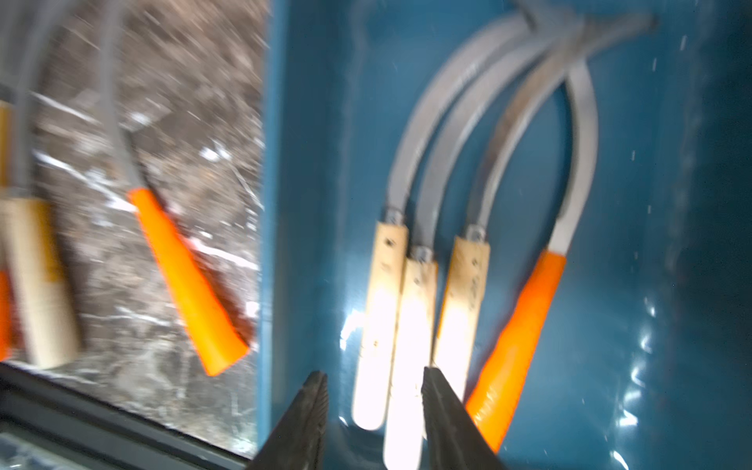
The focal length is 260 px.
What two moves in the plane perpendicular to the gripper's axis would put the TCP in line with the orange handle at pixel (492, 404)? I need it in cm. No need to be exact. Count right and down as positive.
7, 8
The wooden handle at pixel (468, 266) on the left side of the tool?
no
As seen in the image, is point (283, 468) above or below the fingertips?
below
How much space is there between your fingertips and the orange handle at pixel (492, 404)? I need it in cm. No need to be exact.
12
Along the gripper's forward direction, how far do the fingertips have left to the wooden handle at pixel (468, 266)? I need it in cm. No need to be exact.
7
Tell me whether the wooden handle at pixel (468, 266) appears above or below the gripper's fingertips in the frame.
above
